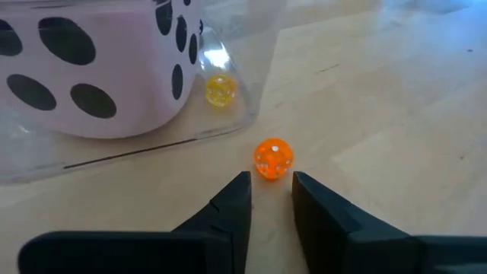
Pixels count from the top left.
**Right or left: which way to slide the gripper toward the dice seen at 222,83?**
I'm going with left.

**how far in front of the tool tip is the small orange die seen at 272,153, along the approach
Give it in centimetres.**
1.3 centimetres.

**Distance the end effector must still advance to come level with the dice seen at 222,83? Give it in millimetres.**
54 millimetres along the approach axis.

